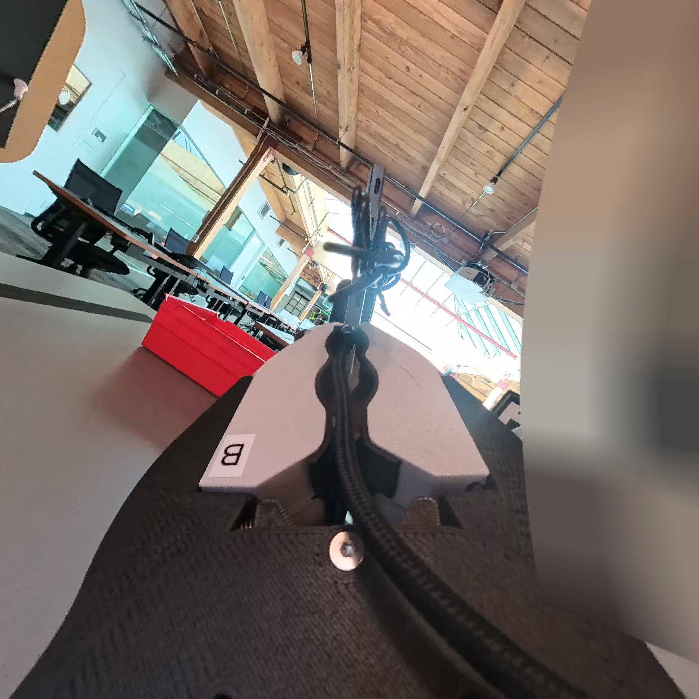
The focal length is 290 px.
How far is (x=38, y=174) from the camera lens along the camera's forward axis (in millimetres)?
1911

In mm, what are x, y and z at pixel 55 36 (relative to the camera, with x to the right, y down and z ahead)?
(-338, -359, 337)

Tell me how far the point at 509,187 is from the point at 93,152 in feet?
18.712

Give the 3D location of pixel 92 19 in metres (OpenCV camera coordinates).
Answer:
(-3.006, -3.853, 3.428)

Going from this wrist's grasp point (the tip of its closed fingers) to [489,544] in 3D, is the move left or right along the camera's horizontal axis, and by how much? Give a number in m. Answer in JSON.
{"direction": "right", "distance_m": 0.026}

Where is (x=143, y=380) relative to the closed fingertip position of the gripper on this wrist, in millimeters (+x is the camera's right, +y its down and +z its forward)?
(-291, 54, 273)

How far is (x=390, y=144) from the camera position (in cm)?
375.2

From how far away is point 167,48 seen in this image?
4.252 meters

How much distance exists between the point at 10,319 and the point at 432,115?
3.802 meters

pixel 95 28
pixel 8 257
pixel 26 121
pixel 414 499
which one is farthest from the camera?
pixel 95 28

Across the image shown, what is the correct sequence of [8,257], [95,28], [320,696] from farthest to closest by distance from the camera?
[95,28], [8,257], [320,696]

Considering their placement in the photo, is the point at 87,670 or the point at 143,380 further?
the point at 143,380

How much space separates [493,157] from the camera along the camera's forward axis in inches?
119.82

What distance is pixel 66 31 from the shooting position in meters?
0.345

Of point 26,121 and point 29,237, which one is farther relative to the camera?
point 29,237

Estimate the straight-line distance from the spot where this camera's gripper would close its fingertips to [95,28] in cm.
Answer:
592.6

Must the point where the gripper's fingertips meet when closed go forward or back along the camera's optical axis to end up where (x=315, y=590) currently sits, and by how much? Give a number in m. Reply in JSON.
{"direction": "back", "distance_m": 0.099}

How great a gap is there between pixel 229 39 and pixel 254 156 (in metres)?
1.275

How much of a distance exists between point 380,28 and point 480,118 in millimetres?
1168

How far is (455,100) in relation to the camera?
2.753 metres

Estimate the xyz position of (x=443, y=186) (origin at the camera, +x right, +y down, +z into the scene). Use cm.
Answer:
(123.8, -214.3, 385.8)

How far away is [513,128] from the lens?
2.660 meters

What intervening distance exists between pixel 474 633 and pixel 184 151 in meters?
6.455

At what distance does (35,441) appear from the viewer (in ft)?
0.738

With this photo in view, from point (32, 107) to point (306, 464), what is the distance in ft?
1.781

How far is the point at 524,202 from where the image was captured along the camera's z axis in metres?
3.322

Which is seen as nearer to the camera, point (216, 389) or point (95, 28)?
point (216, 389)
